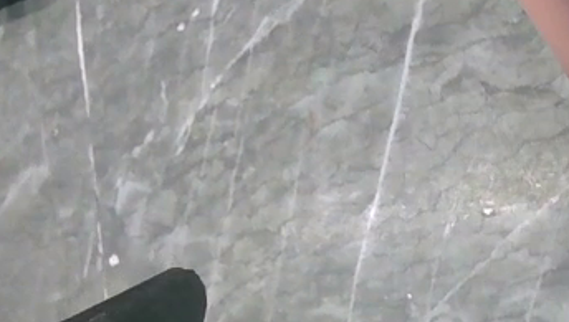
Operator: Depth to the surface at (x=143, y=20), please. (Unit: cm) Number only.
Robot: 38.0
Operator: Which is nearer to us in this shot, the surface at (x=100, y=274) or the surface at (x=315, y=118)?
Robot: surface at (x=315, y=118)
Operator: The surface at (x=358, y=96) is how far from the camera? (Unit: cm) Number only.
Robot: 30.3
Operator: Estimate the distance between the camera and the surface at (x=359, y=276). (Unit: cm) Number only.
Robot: 29.8
